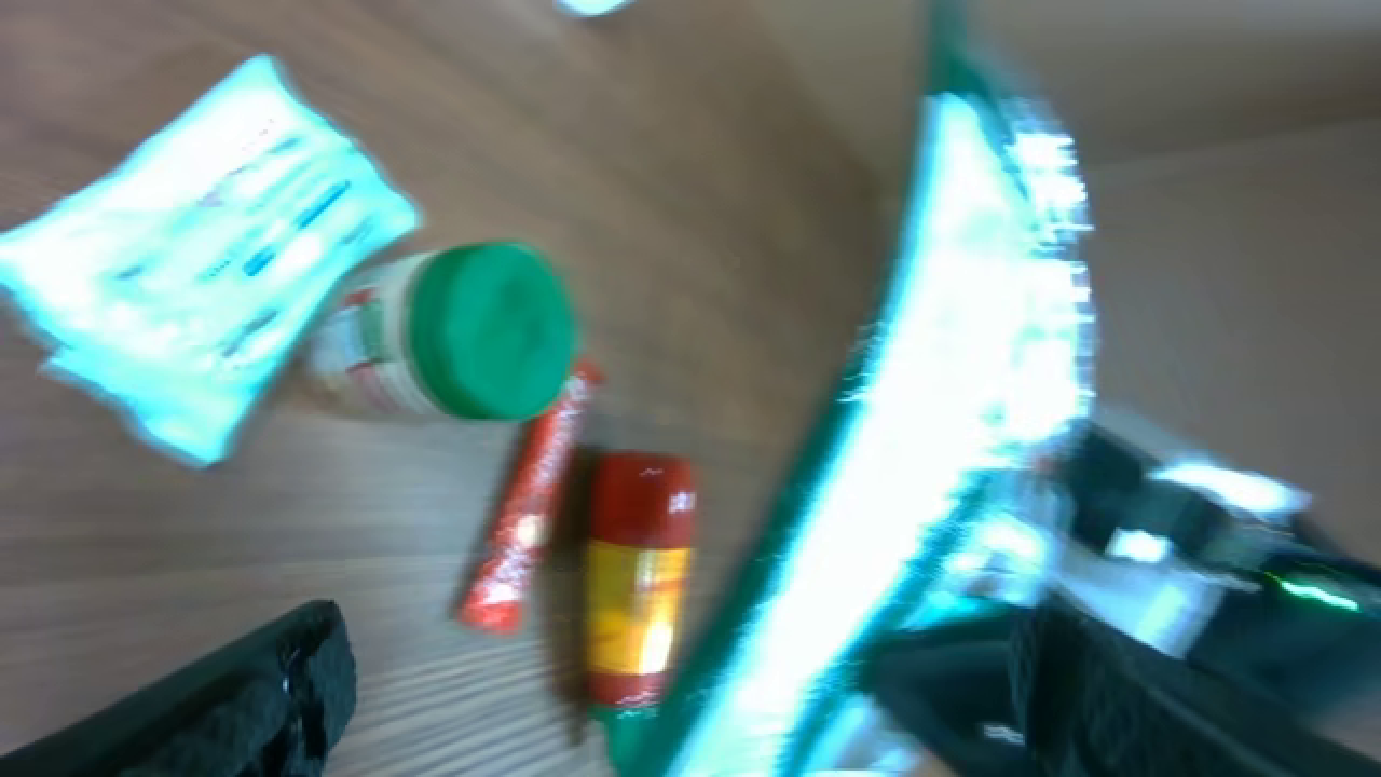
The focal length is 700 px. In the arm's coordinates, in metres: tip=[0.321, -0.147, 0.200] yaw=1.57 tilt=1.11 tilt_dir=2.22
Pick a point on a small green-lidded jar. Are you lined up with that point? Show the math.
Small green-lidded jar: pixel (443, 342)
Spot straight below the gripper: (71, 540)
Offset right in the picture ≈ 0.068 m
Offset up in the picture ≈ 0.065 m
Picture right, in the arm's axes = (cos(yaw), sin(yaw)) = (cos(1.57), sin(1.57)) = (0.001, 1.000)
Picture up, in the arm's axes = (-sin(yaw), cos(yaw)) = (-1.000, 0.001)
Move = offset right × picture right + offset up × picture up = 0.068 × (0.001, 1.000) + 0.065 × (-1.000, 0.001) = (-0.065, 0.068) m
Goal = tip + move = (0.321, -0.147) + (-0.065, 0.068) = (0.256, -0.079) m
Distance to move = √((-0.065)² + 0.068²) = 0.094 m
Lined up (within 0.02 m)? 0.094 ≥ 0.02, so no
